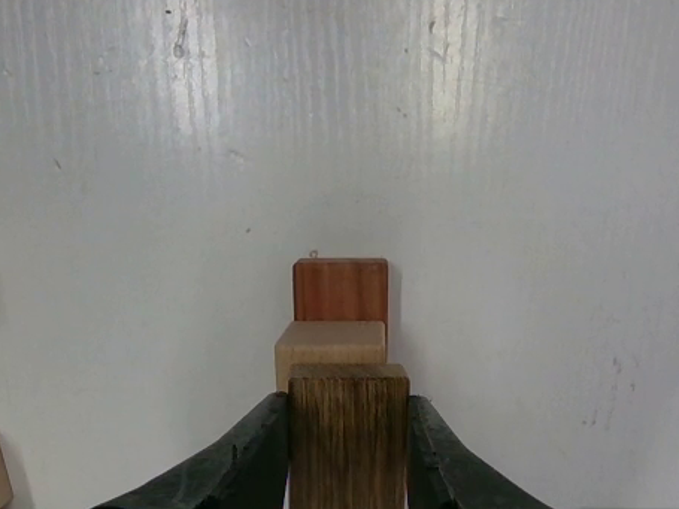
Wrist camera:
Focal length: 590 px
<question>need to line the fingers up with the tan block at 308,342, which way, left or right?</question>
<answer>left</answer>
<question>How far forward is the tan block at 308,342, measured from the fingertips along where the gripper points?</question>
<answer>1.9 cm</answer>
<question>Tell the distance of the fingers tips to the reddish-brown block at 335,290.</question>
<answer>4.8 cm</answer>
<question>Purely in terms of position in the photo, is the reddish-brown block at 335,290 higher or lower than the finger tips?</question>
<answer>higher</answer>
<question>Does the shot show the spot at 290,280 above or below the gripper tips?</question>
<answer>above</answer>
